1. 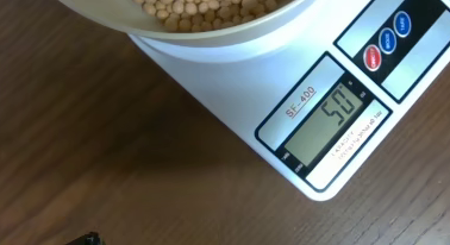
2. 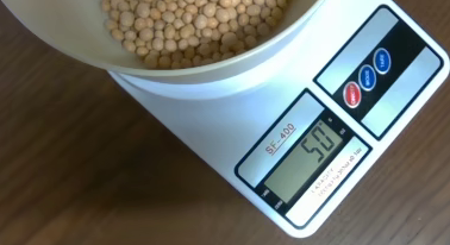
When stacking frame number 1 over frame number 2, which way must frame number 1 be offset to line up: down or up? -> Down
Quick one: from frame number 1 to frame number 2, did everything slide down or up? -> Down
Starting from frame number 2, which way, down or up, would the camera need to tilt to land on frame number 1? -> Down
